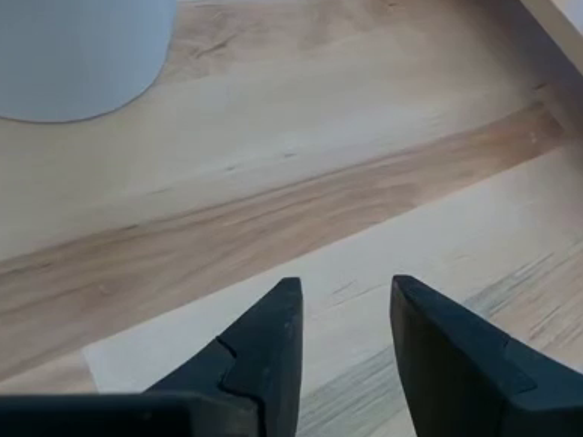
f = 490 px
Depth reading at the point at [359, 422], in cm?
15.7 cm

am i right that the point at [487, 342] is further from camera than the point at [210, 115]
no

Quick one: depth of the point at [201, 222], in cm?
17.1 cm

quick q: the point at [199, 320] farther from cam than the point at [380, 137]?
no

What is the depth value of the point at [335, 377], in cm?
16.1 cm

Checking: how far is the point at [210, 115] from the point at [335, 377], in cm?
10.9 cm

